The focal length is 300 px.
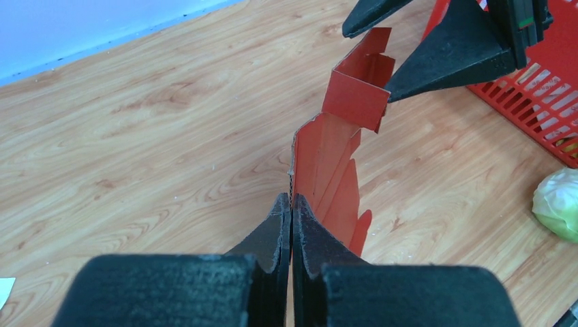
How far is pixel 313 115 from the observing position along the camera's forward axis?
0.471m

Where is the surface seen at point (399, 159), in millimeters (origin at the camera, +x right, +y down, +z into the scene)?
(160, -11, 447)

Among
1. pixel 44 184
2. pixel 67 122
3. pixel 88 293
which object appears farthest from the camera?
pixel 67 122

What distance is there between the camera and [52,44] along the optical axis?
0.478 metres

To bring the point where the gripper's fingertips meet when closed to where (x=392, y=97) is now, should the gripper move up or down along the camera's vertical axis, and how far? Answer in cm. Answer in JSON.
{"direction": "up", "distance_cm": 6.5}

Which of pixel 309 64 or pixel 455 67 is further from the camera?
pixel 309 64

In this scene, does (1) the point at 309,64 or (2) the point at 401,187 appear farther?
(1) the point at 309,64

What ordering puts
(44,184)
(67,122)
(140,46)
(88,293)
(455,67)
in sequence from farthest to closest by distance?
(140,46), (67,122), (44,184), (455,67), (88,293)

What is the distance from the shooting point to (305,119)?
46.6 cm

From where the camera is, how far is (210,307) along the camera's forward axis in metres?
0.030

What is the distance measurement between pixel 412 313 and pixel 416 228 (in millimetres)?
410

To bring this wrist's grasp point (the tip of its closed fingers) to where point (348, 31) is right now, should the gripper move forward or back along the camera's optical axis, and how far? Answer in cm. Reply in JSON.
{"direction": "forward", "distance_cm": 2.5}

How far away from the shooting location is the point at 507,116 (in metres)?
0.485

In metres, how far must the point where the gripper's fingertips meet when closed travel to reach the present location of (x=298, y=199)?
0.017

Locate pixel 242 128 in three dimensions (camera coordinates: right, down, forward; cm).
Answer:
(-7.9, -5.8, 45.1)

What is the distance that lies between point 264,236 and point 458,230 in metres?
0.398

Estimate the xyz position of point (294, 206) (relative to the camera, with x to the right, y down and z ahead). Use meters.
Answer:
(0.000, 0.017, 0.127)

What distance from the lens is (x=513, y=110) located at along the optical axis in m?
0.473

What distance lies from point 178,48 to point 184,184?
0.850ft

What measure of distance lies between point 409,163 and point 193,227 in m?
0.322

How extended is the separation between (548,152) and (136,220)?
629 mm

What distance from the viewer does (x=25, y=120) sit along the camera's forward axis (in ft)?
1.413

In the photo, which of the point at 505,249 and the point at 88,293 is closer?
the point at 88,293

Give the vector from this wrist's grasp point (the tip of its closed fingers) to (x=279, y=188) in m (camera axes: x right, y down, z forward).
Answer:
(-0.020, 0.013, 0.265)

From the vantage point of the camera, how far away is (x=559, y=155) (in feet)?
1.496

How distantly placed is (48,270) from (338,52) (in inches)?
20.95

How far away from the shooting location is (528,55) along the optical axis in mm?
399
